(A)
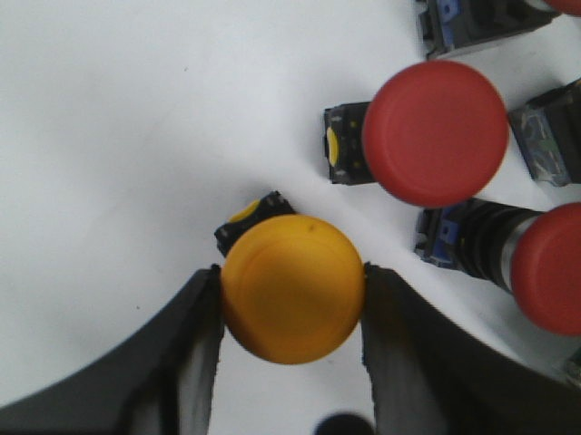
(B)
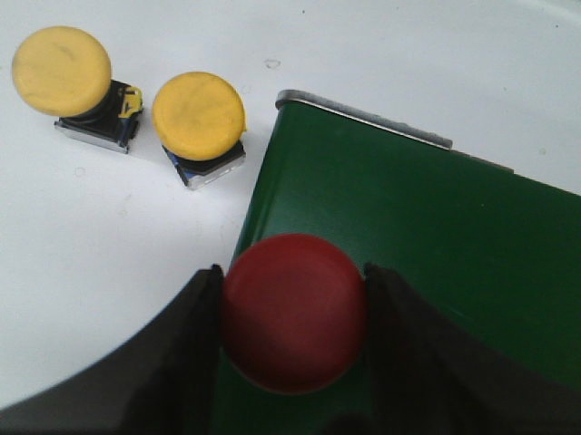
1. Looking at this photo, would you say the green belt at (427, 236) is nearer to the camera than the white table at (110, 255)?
Yes.
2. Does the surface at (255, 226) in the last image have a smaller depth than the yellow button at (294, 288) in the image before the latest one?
No.
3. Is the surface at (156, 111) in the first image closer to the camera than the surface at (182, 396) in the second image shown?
No.
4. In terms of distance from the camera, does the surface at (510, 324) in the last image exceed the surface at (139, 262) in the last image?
No.
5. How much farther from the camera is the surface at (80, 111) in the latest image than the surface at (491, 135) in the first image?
2.7 inches.
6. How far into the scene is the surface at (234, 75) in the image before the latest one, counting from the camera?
7.1 inches.
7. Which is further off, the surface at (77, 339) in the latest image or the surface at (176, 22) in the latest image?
The surface at (176, 22) in the latest image.
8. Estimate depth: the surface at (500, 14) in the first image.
5.5 inches.
